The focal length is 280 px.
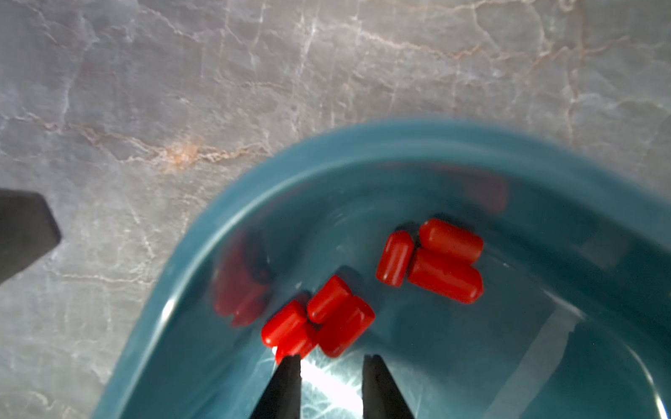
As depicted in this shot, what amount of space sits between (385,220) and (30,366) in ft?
0.613

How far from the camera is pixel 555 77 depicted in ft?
0.318

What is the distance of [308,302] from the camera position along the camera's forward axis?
10.8 cm

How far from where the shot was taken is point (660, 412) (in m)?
0.096

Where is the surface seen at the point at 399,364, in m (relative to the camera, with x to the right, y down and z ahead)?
(0.024, 0.055, 0.108)

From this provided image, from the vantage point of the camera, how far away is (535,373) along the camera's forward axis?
10.1cm

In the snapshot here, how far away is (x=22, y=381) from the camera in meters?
0.137

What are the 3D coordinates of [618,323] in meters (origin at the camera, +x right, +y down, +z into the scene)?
(0.094, 0.036, 0.096)

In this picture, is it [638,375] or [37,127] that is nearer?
[638,375]

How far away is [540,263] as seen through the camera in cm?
9.9

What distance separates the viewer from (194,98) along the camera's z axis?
115 mm

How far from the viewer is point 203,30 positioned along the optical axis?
0.112 meters

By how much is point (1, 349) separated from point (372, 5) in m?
0.229

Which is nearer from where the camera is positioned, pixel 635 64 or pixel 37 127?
pixel 635 64

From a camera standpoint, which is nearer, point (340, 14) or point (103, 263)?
point (340, 14)

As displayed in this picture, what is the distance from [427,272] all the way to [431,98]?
5.7cm

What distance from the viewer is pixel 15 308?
13.5 centimetres

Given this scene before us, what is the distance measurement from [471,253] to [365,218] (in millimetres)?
37

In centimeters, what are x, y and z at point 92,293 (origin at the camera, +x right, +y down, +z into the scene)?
(-11.3, 3.7, 12.8)

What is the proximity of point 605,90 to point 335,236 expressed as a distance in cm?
10.0

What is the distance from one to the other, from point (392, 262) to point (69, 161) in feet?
0.486
